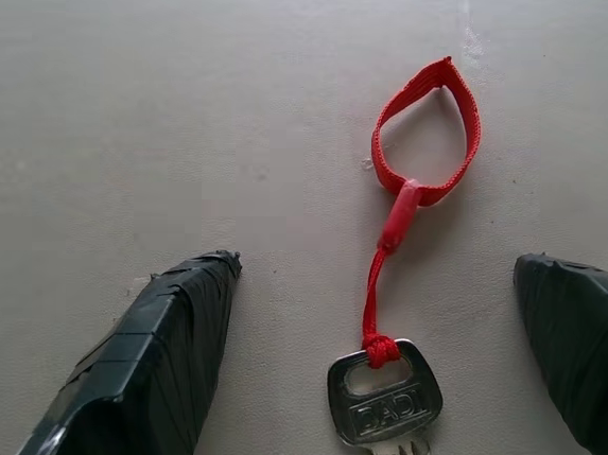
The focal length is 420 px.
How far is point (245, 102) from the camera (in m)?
0.127
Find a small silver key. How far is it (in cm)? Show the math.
Pixel: (385, 419)
Edge pixels: (331, 413), (438, 413)
Size in the image = 438 - 331 = 107 px
True size ≈ 2.3 cm
Depth = focal length * true size / size in the image = 420 * 2.3 / 107 = 9.0 cm
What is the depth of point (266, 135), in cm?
12.1
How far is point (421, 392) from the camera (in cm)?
9.1
